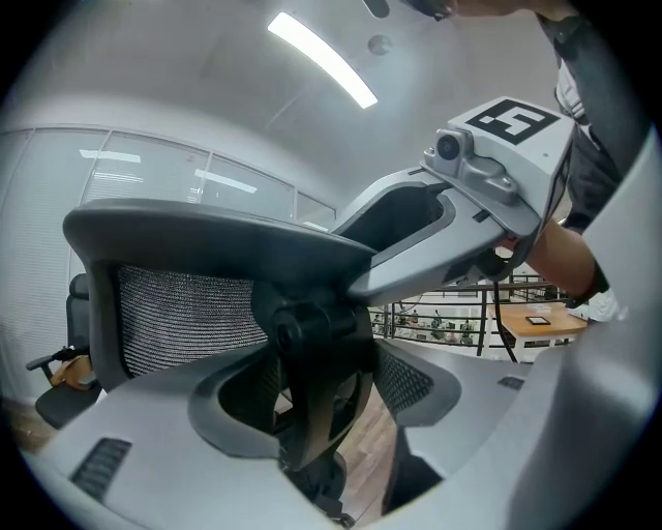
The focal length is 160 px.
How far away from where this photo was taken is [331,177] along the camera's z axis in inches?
96.26

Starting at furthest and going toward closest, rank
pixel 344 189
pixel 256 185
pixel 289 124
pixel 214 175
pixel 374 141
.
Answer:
1. pixel 344 189
2. pixel 374 141
3. pixel 289 124
4. pixel 256 185
5. pixel 214 175

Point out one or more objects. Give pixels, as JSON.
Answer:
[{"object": "black back support", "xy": [311, 353]}]

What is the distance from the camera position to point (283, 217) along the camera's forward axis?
178.0 centimetres

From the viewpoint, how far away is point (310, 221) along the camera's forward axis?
7.134 feet

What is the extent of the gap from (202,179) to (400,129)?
255.9 centimetres

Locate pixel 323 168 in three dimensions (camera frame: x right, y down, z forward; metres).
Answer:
(-0.076, -1.594, 2.296)

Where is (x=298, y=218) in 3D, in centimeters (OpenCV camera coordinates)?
(-39.0, -62.1, 199.3)

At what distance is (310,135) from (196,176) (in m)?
1.762

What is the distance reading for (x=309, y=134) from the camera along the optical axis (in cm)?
193.3

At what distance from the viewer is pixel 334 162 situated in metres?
2.420

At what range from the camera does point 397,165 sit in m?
2.198

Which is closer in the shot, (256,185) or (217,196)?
(217,196)

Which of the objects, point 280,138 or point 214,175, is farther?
point 280,138

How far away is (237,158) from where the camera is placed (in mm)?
1290

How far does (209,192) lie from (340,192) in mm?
2093

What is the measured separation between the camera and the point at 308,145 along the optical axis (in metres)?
2.036

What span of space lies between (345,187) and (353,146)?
2.541 ft
